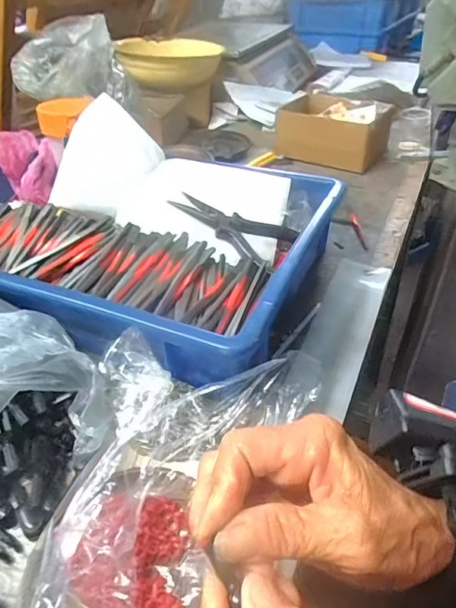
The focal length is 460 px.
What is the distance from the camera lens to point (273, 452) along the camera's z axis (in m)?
0.198

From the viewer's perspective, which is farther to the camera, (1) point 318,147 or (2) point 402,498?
(1) point 318,147

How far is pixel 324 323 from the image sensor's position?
42.3cm

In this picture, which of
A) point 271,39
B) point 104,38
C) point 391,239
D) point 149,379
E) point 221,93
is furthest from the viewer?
point 271,39

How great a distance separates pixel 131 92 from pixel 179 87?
0.124m

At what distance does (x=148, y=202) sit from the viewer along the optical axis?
0.512 meters

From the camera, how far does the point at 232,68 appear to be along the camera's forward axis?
864 millimetres

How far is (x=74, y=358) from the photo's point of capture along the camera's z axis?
0.306m

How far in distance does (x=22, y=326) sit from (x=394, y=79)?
3.518 feet

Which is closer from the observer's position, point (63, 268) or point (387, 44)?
point (63, 268)

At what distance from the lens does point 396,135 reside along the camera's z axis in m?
0.771

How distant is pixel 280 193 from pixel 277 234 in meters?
0.044

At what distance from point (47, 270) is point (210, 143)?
43.4 cm

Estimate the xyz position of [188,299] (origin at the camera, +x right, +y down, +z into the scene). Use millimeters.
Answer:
(-33, -3, 376)

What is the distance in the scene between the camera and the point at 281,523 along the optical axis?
18.6 cm

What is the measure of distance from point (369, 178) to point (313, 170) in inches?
3.46

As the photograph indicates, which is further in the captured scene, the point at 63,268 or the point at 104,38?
the point at 104,38

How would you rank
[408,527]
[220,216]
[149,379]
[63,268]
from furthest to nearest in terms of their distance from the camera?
[220,216] > [63,268] > [149,379] > [408,527]

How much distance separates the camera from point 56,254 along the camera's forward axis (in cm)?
41.2

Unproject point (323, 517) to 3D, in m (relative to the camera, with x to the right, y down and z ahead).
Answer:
(0.039, 0.087, 0.187)

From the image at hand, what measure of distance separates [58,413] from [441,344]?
1158 millimetres

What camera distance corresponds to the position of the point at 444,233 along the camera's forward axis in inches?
59.56

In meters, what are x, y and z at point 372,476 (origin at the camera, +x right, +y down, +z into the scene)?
(0.062, 0.074, 0.198)
